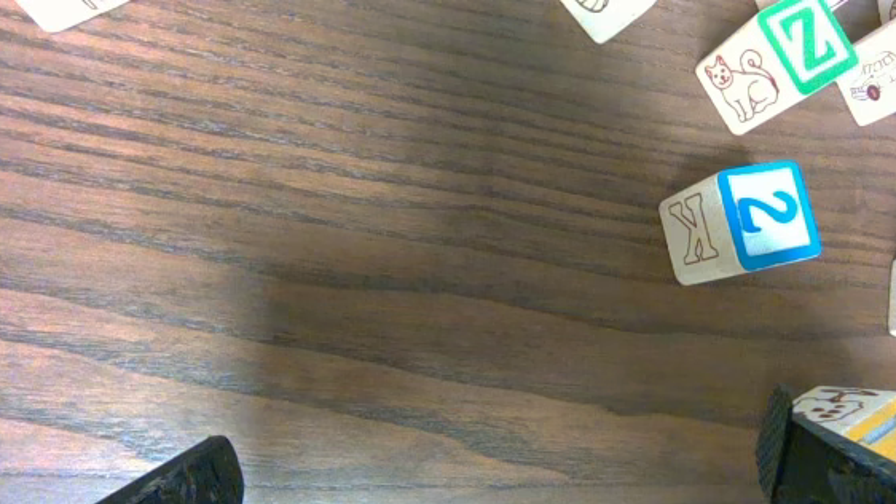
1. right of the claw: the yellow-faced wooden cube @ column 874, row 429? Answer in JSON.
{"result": true}
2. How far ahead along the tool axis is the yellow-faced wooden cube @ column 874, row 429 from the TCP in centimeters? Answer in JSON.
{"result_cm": 4.6}
